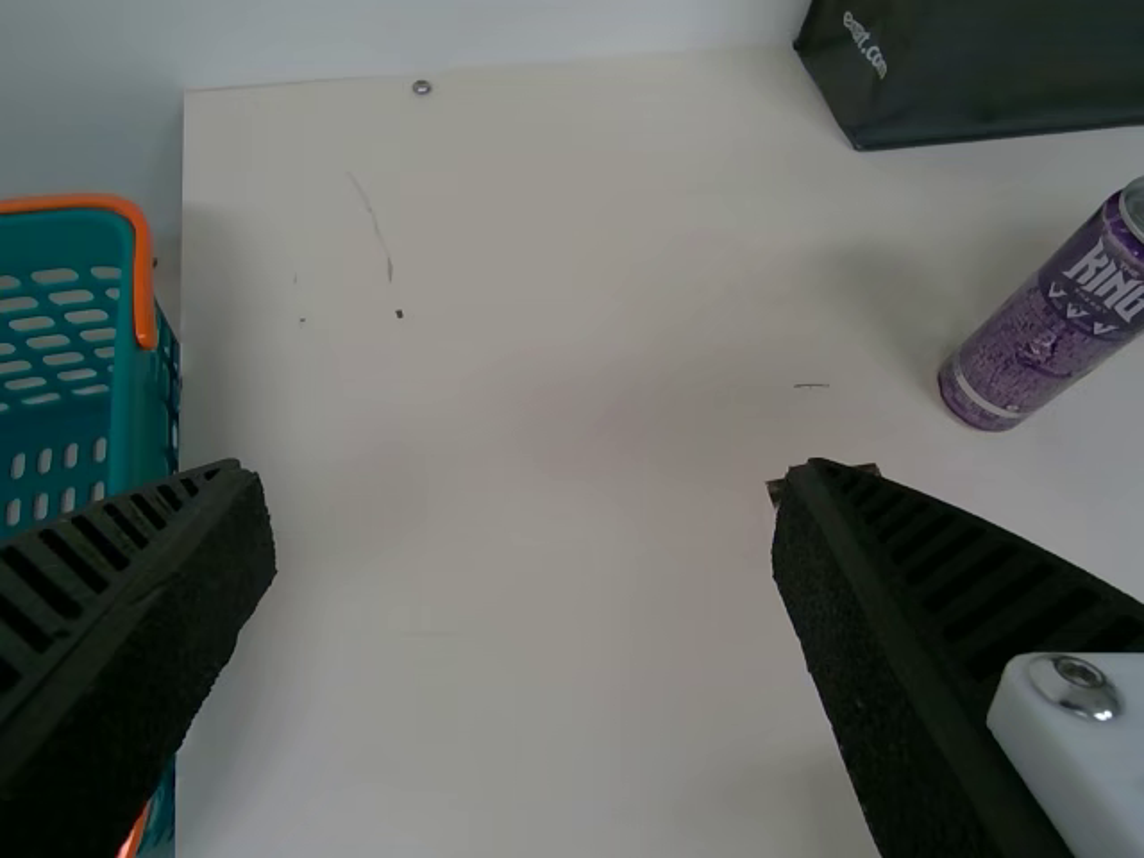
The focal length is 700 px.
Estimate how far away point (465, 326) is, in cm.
42.6
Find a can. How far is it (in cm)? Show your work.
Position in the image: (1057, 331)
Edges: (1030, 277), (1108, 356)
Size in the image = √((1108 - 1030)² + (356 - 277)²) = 111 px
Real size ≈ 5.3 cm
Distance = focal length · real size / size in the image = 700 · 5.3 / 111 = 33.4 cm
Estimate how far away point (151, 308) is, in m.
0.348
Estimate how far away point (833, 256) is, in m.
0.477
